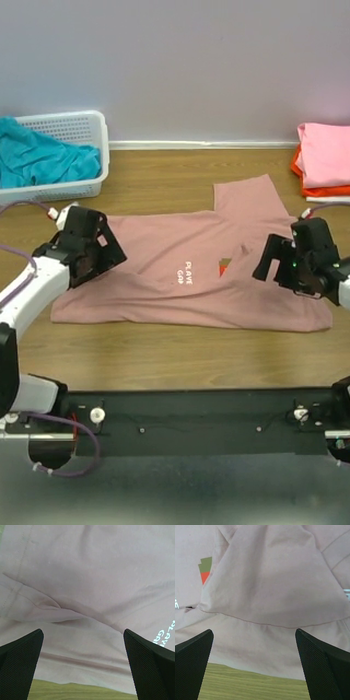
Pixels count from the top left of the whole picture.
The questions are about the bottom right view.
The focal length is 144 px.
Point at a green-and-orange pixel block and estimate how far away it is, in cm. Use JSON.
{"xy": [206, 568], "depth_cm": 22.3}
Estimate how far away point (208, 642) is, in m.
0.14
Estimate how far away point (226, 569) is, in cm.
21.0
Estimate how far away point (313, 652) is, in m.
0.10
